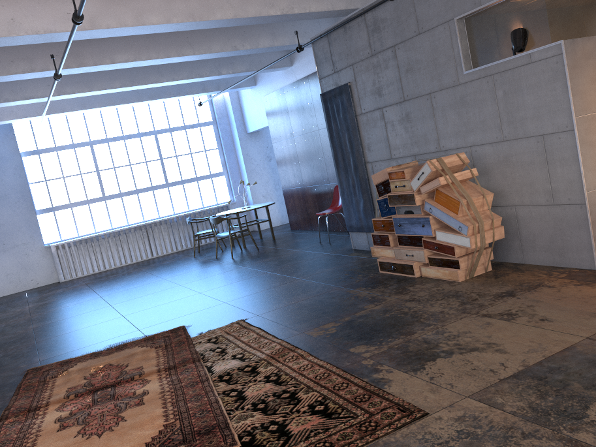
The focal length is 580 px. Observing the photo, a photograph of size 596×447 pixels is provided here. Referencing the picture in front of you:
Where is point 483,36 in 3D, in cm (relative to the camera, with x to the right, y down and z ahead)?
(195, -197, 606)

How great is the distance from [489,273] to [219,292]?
3.78 metres

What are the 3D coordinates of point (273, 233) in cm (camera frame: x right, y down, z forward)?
(-54, 21, 1252)

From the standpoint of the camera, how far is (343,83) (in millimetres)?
8420

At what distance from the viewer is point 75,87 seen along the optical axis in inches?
395

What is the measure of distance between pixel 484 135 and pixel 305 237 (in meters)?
6.10

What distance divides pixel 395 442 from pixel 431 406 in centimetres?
41

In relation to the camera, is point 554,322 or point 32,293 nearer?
point 554,322

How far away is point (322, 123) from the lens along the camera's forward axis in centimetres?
1125

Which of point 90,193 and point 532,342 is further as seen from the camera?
point 90,193

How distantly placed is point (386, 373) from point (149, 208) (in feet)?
36.5

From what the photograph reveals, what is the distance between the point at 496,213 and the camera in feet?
20.8

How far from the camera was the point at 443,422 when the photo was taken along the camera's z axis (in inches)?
126

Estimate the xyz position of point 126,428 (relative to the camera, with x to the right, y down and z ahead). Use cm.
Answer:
(-118, 141, 399)

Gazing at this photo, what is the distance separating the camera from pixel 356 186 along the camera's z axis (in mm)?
8704

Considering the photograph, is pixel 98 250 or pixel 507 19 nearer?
pixel 507 19

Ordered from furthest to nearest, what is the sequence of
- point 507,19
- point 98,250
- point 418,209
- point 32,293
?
point 98,250, point 32,293, point 418,209, point 507,19

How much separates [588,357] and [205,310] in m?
4.67

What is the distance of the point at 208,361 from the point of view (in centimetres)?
511

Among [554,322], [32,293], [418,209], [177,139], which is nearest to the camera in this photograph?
[554,322]

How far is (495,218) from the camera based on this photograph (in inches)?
232

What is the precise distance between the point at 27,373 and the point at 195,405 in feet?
8.94

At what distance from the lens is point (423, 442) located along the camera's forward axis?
3.03 metres
